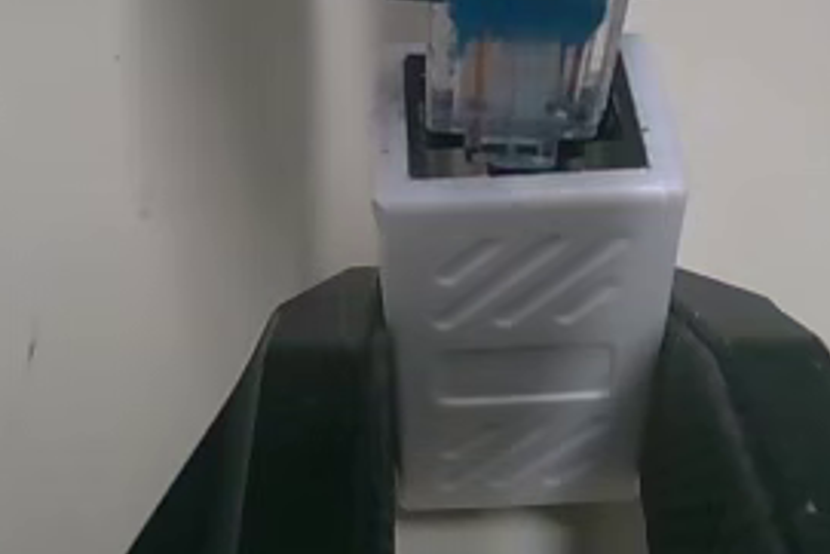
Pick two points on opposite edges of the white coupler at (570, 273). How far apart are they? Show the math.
Actual size ≈ 1.9 cm
Edges: (379, 287), (676, 266)
Size in the image = √((676 - 379)² + (287 - 266)²) = 298 px
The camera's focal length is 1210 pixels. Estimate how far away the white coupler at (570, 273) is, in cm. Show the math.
Distance from the camera = focal length · actual size / size in the image = 1210 · 1.9 / 298 = 7.7 cm
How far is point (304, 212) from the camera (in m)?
0.116
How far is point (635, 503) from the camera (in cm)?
9.8
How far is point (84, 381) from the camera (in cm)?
10.6
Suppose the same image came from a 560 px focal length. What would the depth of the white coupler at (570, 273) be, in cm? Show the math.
Distance from the camera = focal length · actual size / size in the image = 560 · 1.9 / 298 = 3.6 cm
